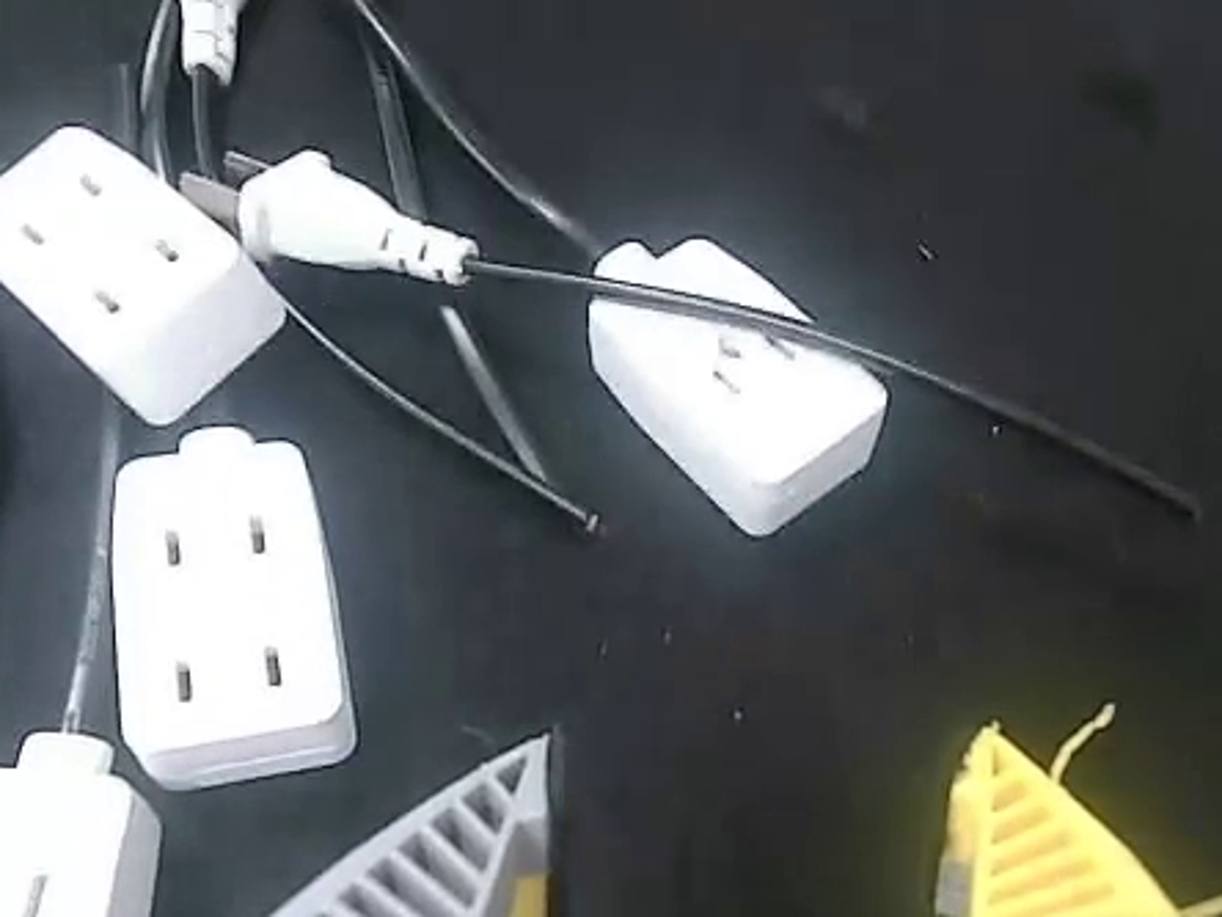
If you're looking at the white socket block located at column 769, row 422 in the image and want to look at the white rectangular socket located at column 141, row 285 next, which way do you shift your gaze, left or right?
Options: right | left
left

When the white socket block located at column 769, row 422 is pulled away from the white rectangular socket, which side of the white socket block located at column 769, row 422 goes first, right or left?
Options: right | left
right

